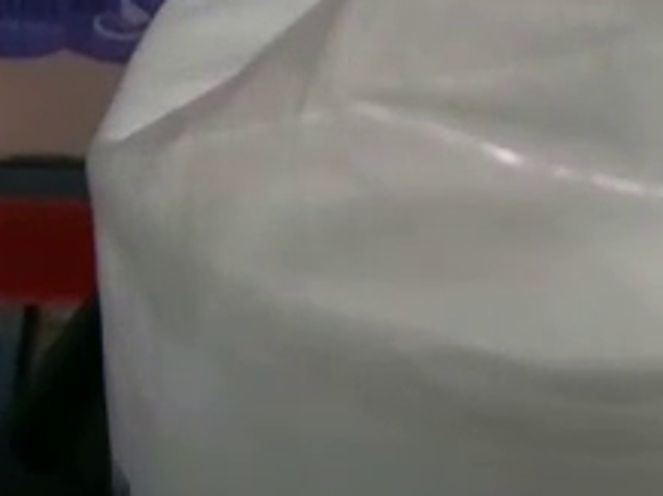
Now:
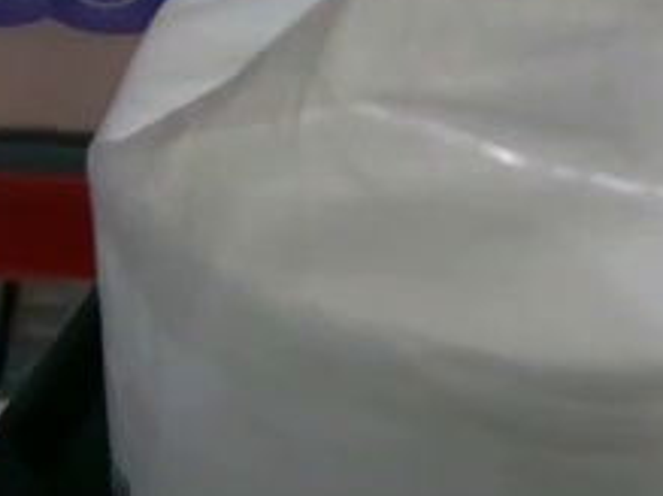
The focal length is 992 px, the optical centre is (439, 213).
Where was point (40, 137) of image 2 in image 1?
[59, 163]
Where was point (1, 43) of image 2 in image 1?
[20, 74]
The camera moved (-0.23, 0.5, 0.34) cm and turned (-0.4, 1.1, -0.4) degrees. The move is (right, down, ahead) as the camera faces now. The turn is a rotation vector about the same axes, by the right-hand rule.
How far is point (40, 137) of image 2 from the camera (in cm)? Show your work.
In image 1: (59, 163)
Lens distortion: small
Without the rotation = (59, 163) rotated by (0.4, -1.1, 0.4) degrees = (37, 153)
Disparity in y = 153 - 137 = 16 px
Pixels from centre = 153 - 213 = -60 px
Depth = (focal length × move down - pixels from centre × move ahead) / disparity = (992 × 0.5 - (-60) × 0.34) / 16 = (496 - (-20.4)) / 16 = 516.4 / 16 = 32.3 cm
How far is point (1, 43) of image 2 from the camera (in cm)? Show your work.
In image 1: (20, 74)
Lens distortion: small
Without the rotation = (20, 74) rotated by (0.4, -1.1, 0.4) degrees = (-2, 63)
Disparity in y = 63 - 43 = 20 px
Pixels from centre = 63 - 213 = -150 px
Depth = (focal length × move down - pixels from centre × move ahead) / disparity = (992 × 0.5 - (-150) × 0.34) / 20 = (496 - (-51)) / 20 = 547 / 20 = 27.4 cm
